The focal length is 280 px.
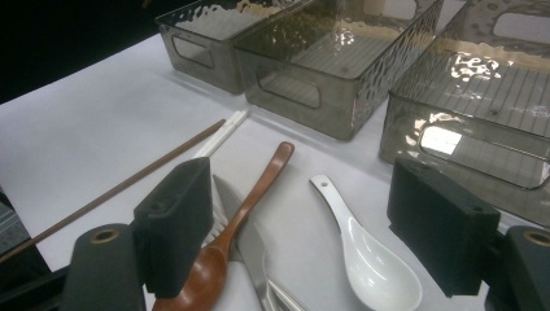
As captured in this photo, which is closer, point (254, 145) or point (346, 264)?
point (346, 264)

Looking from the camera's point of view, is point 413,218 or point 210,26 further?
point 210,26

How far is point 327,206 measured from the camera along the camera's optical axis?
0.249m

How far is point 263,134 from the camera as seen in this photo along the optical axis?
1.065 ft

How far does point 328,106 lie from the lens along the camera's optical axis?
279 mm

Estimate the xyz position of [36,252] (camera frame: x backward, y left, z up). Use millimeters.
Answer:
(-253, 215, -87)

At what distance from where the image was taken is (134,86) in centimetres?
43.1

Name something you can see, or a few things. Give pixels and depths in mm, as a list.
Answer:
- knife (251, 241): 221 mm
- wooden spoon (256, 193): 243 mm
- white spoon (369, 259): 201 mm

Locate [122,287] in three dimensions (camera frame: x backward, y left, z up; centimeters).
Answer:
(-4.9, 2.6, -2.3)

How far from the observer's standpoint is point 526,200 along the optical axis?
0.678ft

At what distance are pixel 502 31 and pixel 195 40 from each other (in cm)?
39.6

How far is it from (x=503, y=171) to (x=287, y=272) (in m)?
0.181

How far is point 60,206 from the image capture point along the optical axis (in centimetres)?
28.1

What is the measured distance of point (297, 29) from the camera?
409 mm

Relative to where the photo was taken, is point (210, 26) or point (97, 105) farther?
point (210, 26)

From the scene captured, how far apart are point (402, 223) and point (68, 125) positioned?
0.436 m

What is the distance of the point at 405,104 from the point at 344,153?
0.279 ft

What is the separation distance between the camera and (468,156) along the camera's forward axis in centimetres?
23.4
